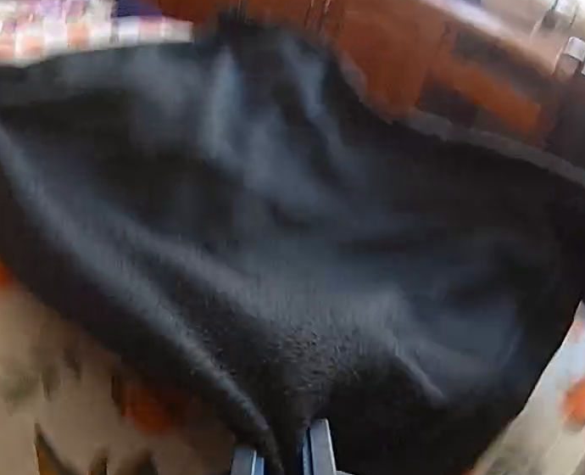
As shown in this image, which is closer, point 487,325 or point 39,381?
point 39,381

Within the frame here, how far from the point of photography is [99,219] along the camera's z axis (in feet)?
0.625

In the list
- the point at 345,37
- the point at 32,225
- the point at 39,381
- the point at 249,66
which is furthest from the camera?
the point at 345,37

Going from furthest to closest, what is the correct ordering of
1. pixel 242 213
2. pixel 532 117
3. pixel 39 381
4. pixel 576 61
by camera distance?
pixel 532 117 → pixel 576 61 → pixel 242 213 → pixel 39 381

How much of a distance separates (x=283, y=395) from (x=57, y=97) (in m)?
0.192

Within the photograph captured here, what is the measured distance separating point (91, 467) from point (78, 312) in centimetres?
5.0

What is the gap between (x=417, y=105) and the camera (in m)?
1.271

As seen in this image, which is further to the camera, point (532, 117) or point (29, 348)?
point (532, 117)

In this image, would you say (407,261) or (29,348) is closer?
(29,348)

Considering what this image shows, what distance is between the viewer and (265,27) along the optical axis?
352 mm

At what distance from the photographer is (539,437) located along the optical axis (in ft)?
0.626

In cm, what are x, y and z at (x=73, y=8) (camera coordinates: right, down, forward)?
(-54.9, -60.2, 117.0)

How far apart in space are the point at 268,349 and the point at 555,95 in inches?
25.00

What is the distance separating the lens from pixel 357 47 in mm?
1335

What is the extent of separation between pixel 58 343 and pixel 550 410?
8.08 inches

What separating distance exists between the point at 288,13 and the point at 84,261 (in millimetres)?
1459

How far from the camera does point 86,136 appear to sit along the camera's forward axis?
0.734 feet

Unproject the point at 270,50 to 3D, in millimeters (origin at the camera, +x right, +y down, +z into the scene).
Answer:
(-14, -123, 329)

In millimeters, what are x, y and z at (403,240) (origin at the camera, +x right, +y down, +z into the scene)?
(48, 1, 223)

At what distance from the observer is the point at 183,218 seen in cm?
19.9

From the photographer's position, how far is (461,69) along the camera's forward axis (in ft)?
3.801

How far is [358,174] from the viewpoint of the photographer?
0.829ft

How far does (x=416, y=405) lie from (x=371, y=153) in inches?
5.92
